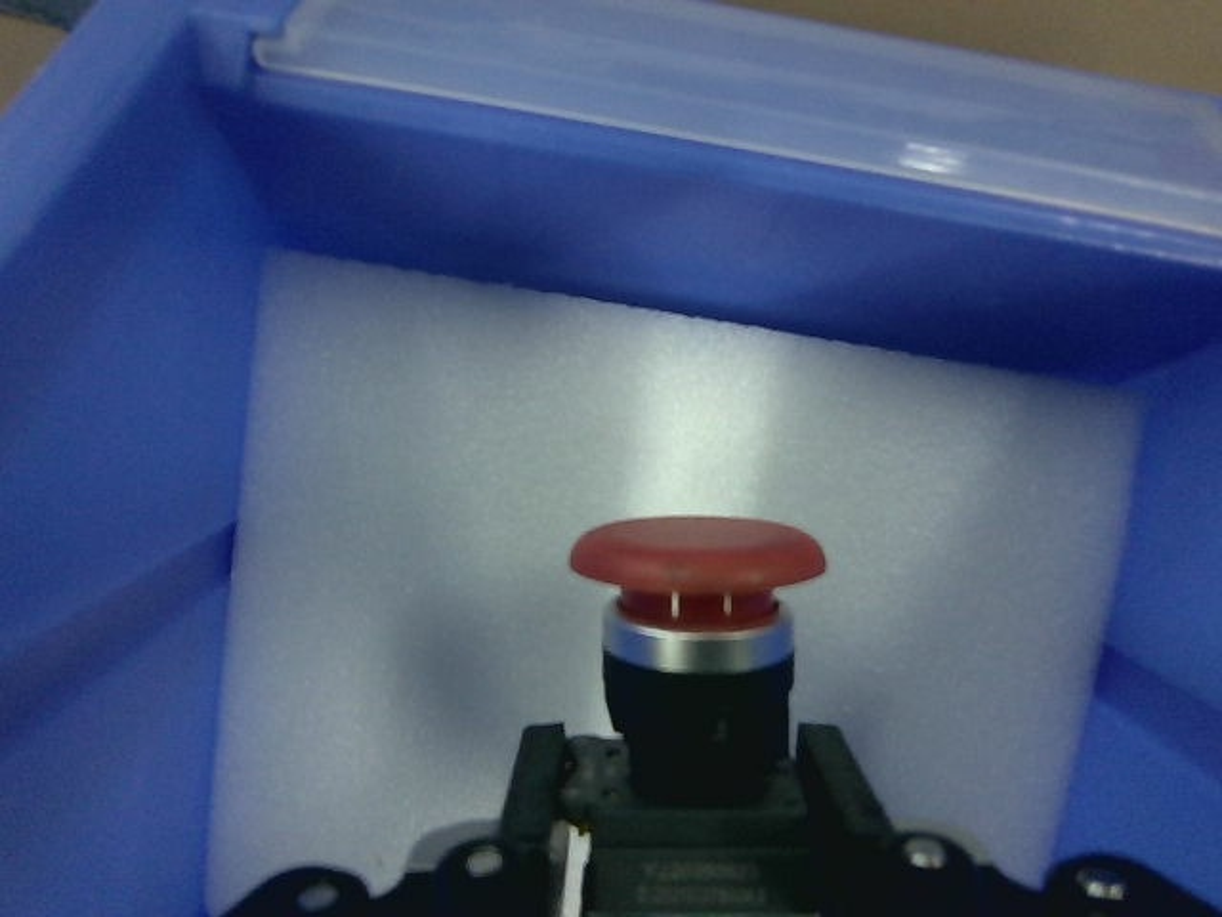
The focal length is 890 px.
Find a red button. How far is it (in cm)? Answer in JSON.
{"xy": [690, 572], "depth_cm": 13.7}
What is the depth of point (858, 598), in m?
0.179
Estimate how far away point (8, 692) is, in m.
0.108
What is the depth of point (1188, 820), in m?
0.154
